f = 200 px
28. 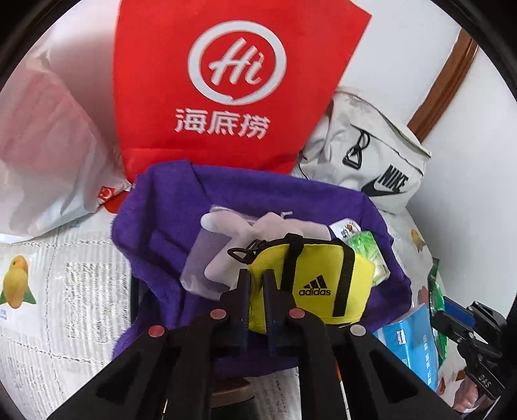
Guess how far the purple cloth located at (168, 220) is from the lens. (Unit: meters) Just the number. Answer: 0.192
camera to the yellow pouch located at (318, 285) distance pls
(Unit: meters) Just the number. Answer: 0.142
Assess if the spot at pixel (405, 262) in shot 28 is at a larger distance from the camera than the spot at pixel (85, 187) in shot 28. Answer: yes
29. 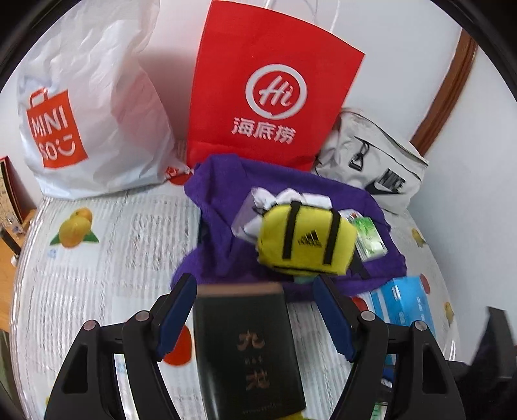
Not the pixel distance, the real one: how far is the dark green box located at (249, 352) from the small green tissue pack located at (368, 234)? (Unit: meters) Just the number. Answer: 0.280
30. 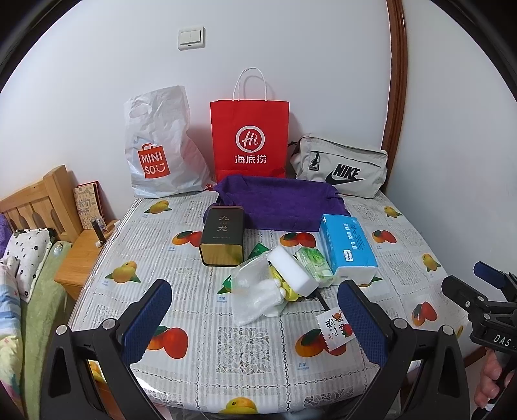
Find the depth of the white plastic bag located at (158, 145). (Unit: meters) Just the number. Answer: 0.446
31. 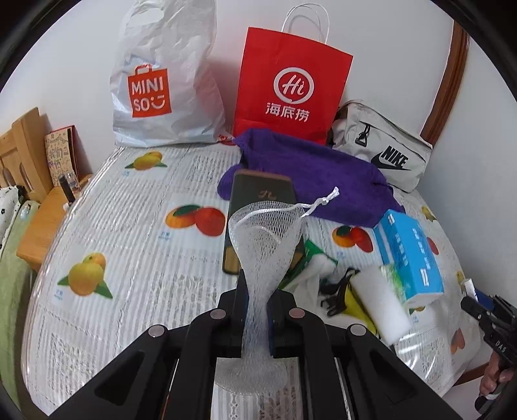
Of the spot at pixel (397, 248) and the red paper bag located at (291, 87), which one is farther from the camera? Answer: red paper bag located at (291, 87)
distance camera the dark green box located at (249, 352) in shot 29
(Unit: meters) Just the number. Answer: 0.125
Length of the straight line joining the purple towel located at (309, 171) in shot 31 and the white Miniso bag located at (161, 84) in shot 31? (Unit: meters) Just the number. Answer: 0.334
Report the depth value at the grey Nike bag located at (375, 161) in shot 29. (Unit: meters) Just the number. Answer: 0.344
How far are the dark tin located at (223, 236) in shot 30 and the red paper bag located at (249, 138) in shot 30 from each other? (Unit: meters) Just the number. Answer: 0.335
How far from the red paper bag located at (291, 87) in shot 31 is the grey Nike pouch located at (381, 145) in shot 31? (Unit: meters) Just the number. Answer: 0.274
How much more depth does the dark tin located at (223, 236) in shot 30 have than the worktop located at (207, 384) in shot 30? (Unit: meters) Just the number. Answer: 0.154
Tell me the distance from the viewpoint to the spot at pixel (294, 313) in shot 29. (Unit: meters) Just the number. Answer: 0.216
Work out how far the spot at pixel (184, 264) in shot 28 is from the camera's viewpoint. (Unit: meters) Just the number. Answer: 0.169
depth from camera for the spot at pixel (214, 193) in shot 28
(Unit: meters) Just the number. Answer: 0.224
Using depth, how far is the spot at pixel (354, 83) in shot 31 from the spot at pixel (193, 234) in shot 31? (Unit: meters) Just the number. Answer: 0.592
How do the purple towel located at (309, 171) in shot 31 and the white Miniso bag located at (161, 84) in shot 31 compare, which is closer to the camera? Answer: white Miniso bag
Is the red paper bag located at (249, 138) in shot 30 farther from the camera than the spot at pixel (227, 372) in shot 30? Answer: yes
